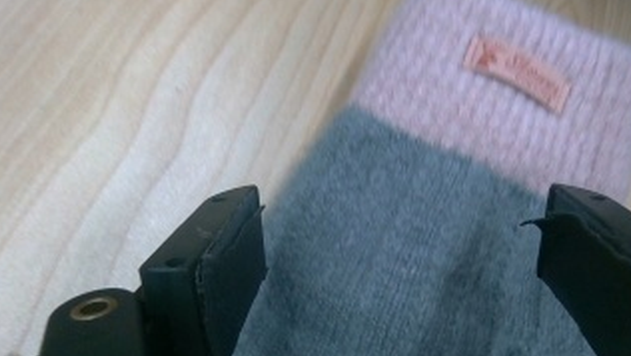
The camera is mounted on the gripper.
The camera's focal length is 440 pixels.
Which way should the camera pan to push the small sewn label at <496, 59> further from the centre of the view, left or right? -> left
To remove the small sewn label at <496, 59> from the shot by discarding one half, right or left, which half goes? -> right
